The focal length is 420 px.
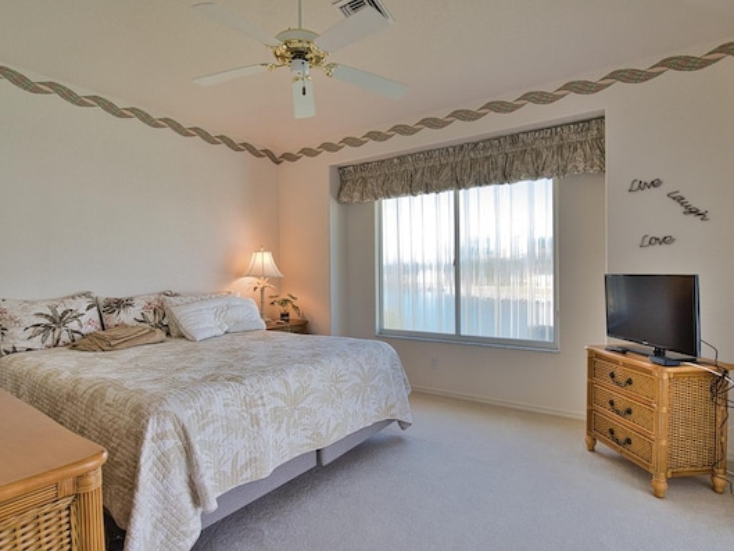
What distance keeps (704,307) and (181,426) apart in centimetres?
308

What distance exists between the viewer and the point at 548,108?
329 cm

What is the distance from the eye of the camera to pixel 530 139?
3.49 metres

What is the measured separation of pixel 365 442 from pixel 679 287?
2.11 metres

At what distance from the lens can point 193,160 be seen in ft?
13.1

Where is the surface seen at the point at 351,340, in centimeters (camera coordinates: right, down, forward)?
(-11, 45, 292)

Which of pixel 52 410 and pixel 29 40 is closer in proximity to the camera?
pixel 52 410

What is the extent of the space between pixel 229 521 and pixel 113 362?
1.08 m

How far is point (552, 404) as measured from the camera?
11.5 ft

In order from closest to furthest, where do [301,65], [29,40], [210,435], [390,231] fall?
[210,435] < [301,65] < [29,40] < [390,231]

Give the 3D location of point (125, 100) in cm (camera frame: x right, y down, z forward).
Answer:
(-201, -145, 343)

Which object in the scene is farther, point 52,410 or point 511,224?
point 511,224

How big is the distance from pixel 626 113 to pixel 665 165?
455 mm

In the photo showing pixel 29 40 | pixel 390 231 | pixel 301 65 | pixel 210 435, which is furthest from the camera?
pixel 390 231

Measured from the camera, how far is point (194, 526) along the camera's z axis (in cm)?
160

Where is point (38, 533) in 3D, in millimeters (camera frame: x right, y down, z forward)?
(-691, 542, 851)

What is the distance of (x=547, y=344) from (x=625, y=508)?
5.20ft

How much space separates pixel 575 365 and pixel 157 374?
10.0 ft

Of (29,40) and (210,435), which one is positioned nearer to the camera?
(210,435)

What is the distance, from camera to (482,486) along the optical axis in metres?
2.33

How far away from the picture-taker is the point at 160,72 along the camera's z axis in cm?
299

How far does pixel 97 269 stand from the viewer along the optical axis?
329 cm

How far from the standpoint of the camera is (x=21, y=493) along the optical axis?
0.82 meters
